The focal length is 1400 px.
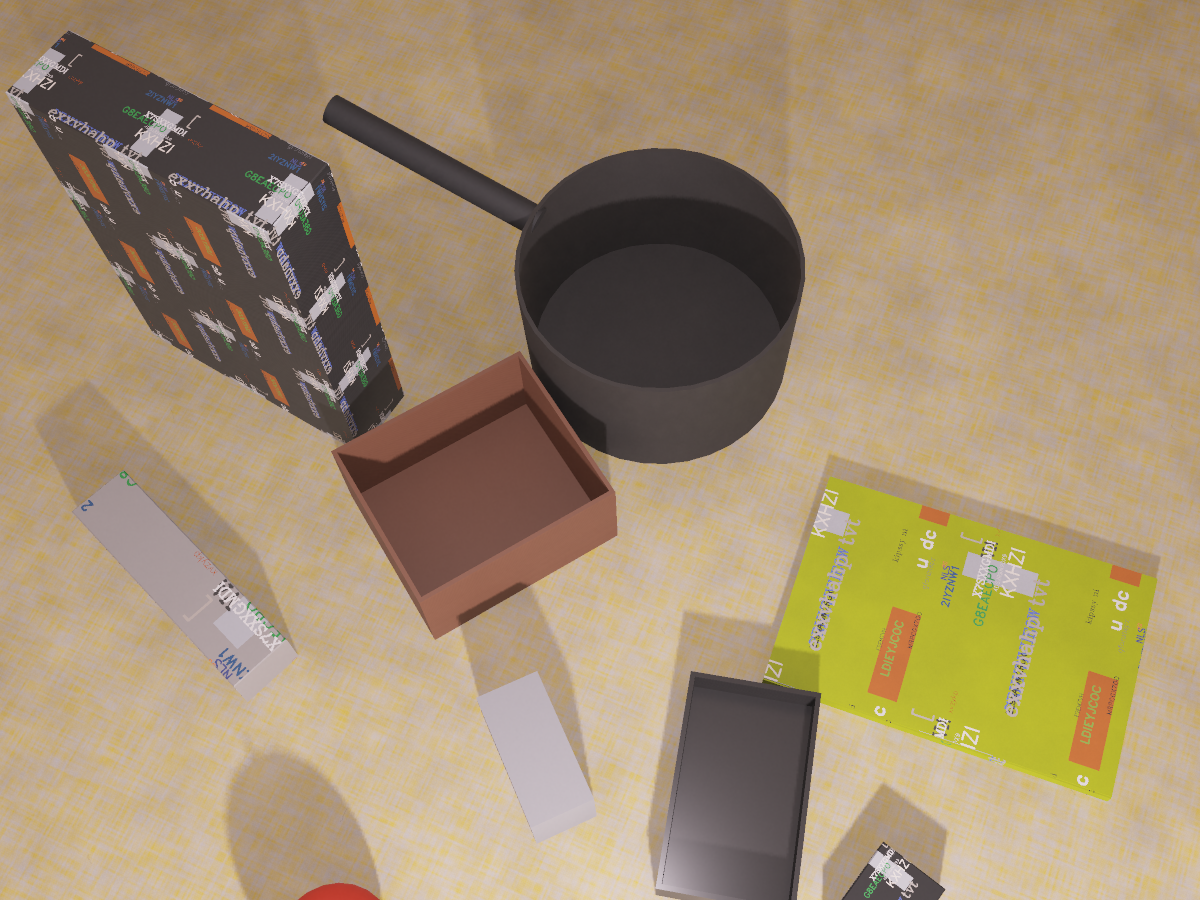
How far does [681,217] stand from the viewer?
1.068 metres

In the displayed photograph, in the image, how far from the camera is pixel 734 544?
99.1cm

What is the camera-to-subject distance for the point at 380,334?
0.966 metres

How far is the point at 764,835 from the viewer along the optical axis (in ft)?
2.946

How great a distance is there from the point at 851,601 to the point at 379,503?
1.123 feet

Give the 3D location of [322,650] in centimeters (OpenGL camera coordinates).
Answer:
(-19.2, -13.9, -96.5)

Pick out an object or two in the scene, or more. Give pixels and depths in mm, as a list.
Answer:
- bin [478, 493]: 1011 mm
- book [966, 636]: 946 mm

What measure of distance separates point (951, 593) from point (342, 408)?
439 millimetres

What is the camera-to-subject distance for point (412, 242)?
111.4 cm

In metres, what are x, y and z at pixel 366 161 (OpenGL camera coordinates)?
(-0.192, 0.238, -1.151)

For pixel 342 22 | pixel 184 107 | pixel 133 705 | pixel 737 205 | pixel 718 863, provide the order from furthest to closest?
pixel 342 22
pixel 737 205
pixel 133 705
pixel 718 863
pixel 184 107

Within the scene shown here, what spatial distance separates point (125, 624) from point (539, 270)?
38.8 centimetres

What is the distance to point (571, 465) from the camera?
3.295 feet

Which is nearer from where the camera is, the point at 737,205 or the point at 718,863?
the point at 718,863

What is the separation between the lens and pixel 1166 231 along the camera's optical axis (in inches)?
43.18

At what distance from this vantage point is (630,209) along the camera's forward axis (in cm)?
106.0

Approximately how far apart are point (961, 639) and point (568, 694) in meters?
0.268

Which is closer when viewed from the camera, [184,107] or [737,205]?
[184,107]
